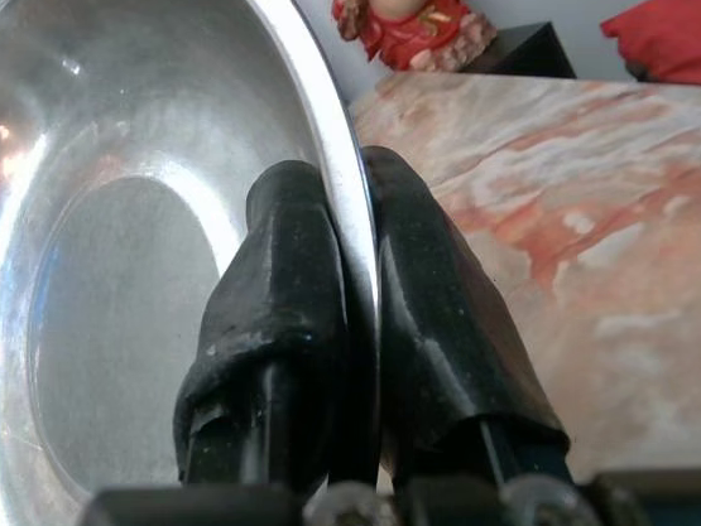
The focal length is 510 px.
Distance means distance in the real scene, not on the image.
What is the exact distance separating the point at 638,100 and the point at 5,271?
0.389m

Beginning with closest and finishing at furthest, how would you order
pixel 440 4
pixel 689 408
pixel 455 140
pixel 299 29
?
1. pixel 299 29
2. pixel 689 408
3. pixel 455 140
4. pixel 440 4

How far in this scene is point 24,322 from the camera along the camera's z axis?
0.163 metres

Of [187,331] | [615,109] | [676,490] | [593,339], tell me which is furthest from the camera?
[615,109]

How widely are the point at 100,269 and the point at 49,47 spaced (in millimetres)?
67

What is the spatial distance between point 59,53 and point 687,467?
24.5 centimetres

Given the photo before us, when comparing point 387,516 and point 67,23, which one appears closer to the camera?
point 387,516

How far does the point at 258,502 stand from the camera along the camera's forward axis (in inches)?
2.08

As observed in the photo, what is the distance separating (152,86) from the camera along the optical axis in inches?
5.39

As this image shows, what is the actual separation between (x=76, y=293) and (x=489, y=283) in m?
0.132

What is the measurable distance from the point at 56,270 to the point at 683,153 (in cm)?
31.5

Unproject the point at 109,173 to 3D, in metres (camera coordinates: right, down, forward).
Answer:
(-0.073, -0.027, 0.151)

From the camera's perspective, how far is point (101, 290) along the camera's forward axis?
0.145m

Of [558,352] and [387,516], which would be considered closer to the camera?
[387,516]

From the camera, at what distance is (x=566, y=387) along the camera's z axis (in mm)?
226

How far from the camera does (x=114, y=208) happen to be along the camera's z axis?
147mm

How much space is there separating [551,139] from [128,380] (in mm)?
356

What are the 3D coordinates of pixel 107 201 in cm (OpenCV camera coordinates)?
(-7.3, -1.9, 14.9)

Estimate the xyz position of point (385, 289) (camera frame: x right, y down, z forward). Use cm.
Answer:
(0.4, 0.3, 6.3)

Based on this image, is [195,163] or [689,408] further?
[689,408]

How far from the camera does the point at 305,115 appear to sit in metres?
0.077

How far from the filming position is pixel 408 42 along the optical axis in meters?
1.238

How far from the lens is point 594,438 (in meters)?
0.203
